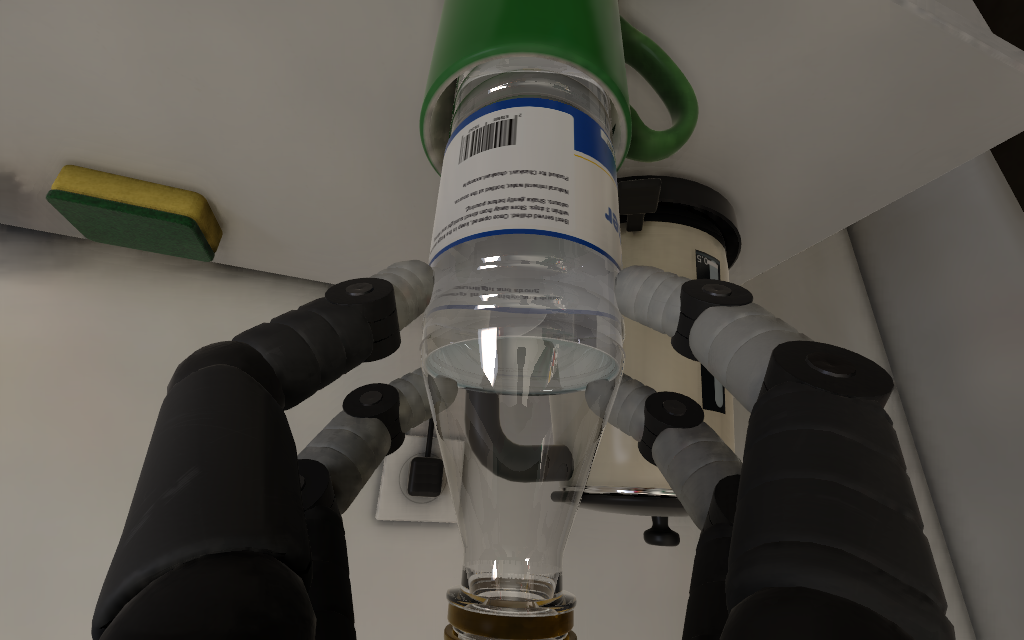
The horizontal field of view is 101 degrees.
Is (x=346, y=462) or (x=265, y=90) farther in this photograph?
(x=265, y=90)

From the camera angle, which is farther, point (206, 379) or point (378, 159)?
point (378, 159)

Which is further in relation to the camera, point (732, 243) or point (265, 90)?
point (732, 243)

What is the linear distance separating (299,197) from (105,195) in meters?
0.136

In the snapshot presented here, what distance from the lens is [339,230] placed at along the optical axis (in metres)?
0.387

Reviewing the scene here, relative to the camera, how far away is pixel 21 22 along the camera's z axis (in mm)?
224

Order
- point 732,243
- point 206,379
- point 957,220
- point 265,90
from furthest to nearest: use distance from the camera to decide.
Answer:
point 957,220
point 732,243
point 265,90
point 206,379

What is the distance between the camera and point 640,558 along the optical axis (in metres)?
0.503

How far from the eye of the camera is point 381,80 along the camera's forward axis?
24.6cm

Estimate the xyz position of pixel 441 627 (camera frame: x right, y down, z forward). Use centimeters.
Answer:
(-6.9, 29.9, 41.4)

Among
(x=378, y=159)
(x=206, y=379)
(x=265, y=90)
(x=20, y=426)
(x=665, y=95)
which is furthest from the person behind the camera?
(x=20, y=426)

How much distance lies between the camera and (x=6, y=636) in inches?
12.66

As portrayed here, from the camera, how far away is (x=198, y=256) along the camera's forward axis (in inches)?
14.90

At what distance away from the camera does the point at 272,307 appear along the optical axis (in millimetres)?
469

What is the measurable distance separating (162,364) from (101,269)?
0.391 feet

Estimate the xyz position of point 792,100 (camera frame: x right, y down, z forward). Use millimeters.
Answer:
(162, -126, 245)

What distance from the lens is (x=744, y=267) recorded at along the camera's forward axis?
0.413 metres

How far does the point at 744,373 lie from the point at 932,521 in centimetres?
91.9

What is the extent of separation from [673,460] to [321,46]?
10.30 inches

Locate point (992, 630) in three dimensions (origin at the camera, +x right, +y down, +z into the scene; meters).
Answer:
(0.688, 0.444, 0.609)

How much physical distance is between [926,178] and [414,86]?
1.148 feet

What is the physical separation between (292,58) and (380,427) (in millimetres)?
227

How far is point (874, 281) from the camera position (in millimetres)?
837
